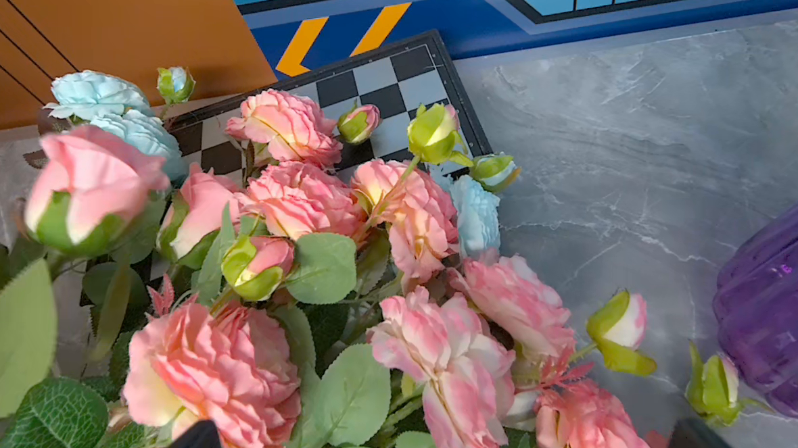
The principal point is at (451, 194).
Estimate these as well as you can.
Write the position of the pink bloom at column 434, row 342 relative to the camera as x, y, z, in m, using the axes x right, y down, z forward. (-0.004, 0.061, 0.190)
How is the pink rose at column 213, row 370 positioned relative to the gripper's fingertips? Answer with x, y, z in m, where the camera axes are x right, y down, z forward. (-0.091, 0.017, 0.083)
